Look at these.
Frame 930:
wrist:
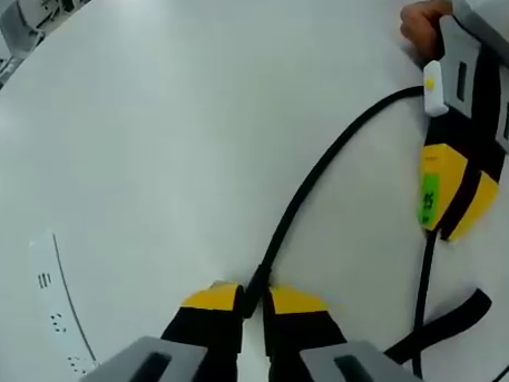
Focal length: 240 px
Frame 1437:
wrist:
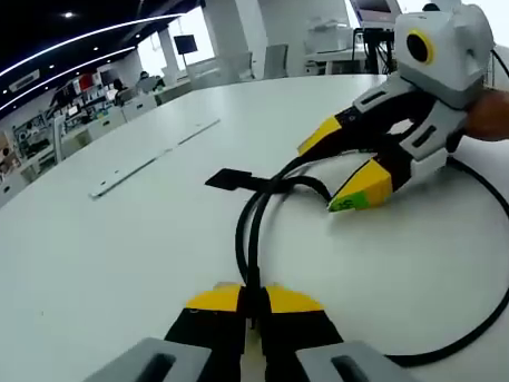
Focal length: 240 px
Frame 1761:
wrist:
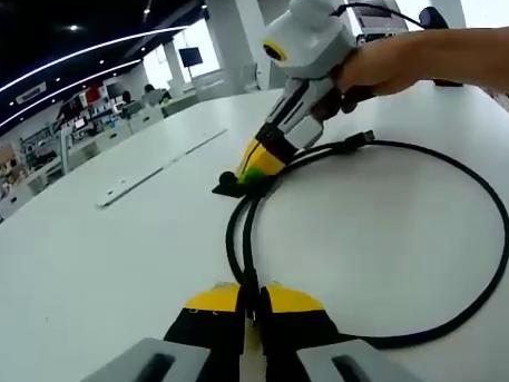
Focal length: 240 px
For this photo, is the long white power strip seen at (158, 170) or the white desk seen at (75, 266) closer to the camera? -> the white desk
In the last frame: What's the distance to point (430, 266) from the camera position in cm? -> That's 10.7 centimeters.
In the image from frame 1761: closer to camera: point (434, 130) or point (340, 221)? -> Closer: point (340, 221)
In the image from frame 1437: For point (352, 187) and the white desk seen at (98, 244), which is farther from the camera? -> I'd go with the white desk seen at (98, 244).
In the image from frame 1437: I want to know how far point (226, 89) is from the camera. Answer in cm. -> About 85.7 centimeters.
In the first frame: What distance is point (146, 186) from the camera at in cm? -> Close to 15.1 centimeters.
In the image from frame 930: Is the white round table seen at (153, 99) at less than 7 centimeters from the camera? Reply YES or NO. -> NO
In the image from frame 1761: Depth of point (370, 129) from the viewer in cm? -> 30.0 centimeters, roughly.
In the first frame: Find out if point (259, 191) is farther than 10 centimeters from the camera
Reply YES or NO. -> YES
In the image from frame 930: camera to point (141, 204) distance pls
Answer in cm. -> 14.9 centimeters.
